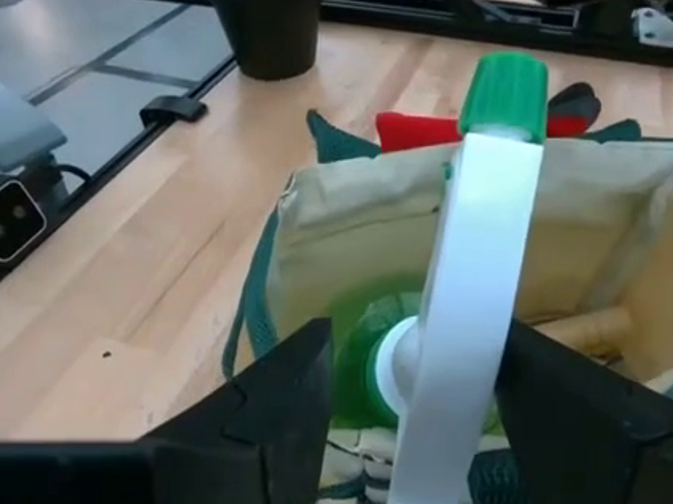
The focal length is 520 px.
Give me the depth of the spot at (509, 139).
Approximately 0.085 metres
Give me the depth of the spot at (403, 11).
Approximately 0.580 metres
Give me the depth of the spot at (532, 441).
Approximately 0.084 metres
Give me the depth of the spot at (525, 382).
Approximately 0.085 metres
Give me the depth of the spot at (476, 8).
Approximately 0.546 metres
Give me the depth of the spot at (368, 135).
Approximately 0.443 metres
